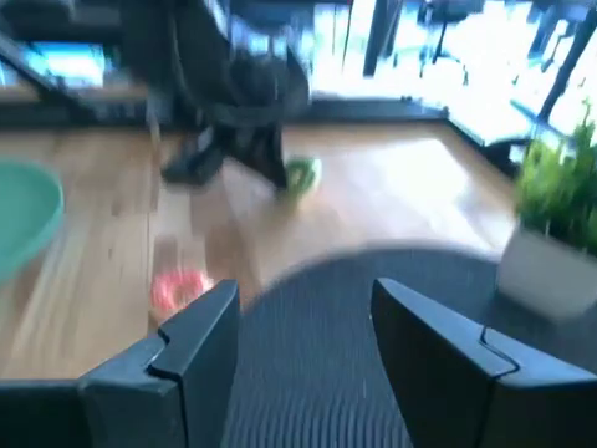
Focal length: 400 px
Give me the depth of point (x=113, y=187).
16.1 inches
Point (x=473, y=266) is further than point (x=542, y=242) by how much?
2.8 inches
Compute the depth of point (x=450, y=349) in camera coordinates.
2.7 inches
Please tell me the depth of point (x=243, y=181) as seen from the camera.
17.5 inches
